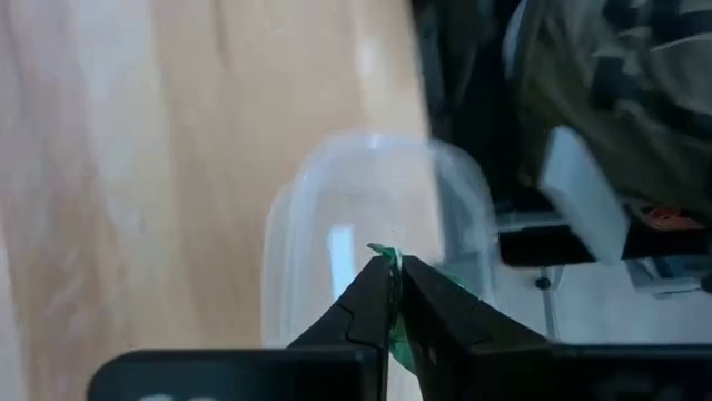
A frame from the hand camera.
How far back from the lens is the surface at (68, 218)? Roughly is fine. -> 0.11 m
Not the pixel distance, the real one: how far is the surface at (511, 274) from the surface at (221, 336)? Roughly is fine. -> 1.65 m
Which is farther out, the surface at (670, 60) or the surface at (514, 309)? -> the surface at (514, 309)
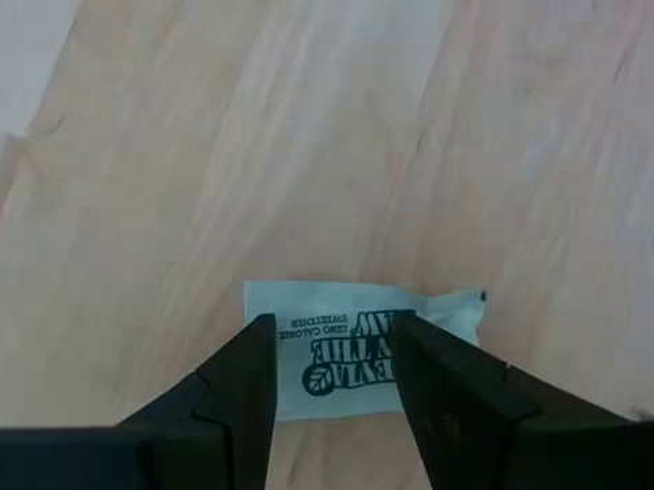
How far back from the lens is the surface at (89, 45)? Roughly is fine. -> 0.11 m
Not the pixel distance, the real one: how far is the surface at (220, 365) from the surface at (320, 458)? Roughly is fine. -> 0.05 m
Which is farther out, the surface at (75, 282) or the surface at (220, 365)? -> the surface at (75, 282)
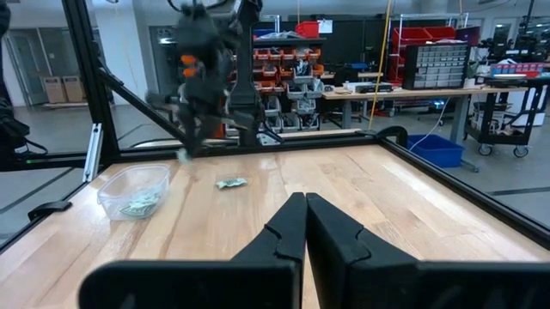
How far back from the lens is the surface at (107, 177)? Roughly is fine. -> 0.61 m
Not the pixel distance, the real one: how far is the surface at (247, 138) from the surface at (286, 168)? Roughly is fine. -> 0.17 m
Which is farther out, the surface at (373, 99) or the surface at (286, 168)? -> the surface at (373, 99)
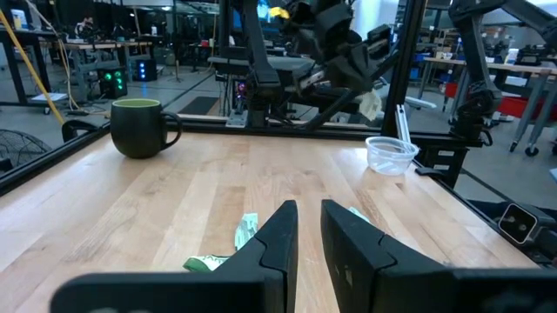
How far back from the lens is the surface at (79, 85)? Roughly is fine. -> 3.53 m
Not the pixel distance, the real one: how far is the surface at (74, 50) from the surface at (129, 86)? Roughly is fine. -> 0.81 m
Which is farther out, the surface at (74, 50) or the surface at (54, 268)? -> the surface at (74, 50)
